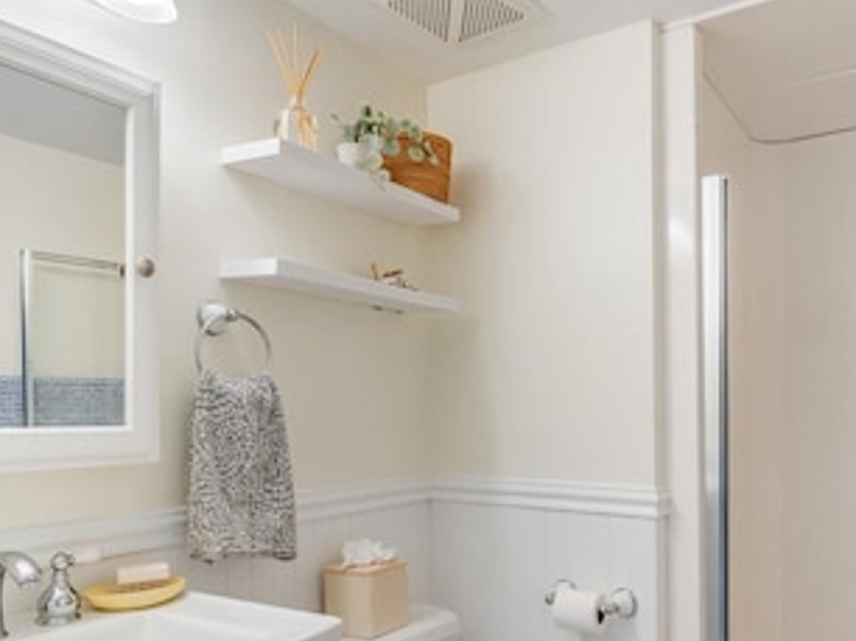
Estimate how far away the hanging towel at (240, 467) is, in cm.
148.6
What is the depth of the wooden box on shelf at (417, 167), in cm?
194.8
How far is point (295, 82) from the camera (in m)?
1.639
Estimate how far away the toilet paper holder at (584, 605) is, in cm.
183.9
